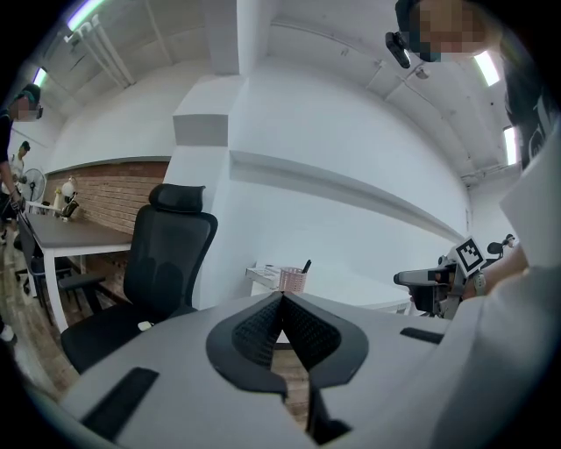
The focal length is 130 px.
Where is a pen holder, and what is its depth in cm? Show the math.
Pixel: (293, 280)
Edges: (279, 278), (305, 281)
Apparent span = √((305 - 279)² + (281 - 278)²) = 26 px
Physical span ≈ 8.1 cm
Distance from the camera = focal length · physical span / apparent span = 130 · 8.1 / 26 = 40.5 cm
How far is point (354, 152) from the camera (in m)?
0.96
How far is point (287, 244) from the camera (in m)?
0.97
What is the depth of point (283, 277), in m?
0.39
